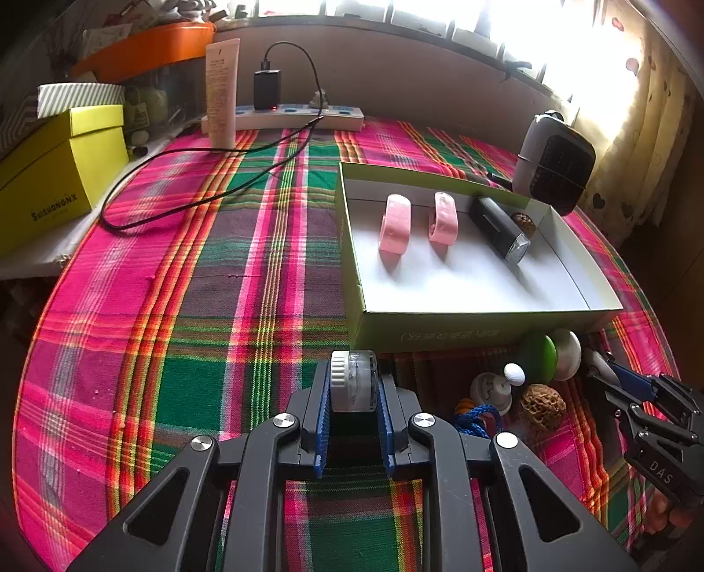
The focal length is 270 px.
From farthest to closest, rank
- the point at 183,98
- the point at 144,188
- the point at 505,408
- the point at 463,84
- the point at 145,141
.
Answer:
the point at 463,84 > the point at 183,98 > the point at 145,141 > the point at 144,188 > the point at 505,408

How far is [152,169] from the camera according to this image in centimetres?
23.7

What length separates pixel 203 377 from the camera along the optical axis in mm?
117

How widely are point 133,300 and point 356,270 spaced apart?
0.145 meters

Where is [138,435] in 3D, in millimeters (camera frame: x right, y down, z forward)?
(-106, 68, 90)

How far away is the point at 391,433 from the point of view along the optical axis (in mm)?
72

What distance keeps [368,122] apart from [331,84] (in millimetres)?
157

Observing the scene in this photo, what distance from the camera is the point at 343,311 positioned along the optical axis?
0.499ft

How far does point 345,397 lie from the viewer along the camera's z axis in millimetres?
101

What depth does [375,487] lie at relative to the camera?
0.322 ft

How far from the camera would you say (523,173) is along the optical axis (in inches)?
10.73

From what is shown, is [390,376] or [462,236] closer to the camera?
[390,376]

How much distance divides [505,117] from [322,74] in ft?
1.465

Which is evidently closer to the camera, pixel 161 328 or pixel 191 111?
pixel 161 328

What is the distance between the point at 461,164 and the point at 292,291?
1.094ft

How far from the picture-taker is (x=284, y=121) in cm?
33.2

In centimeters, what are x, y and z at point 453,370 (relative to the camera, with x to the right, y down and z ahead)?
(5.6, 3.9, 13.9)

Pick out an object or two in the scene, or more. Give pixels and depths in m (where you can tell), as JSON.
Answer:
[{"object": "clear glossy plastic jar", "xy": [354, 381]}, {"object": "matt woven plaid cloth", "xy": [246, 273], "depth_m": 0.161}, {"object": "rough wrinkled walnut", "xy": [542, 407], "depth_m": 0.105}, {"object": "smooth matt cardboard box", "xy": [484, 321], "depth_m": 0.122}]
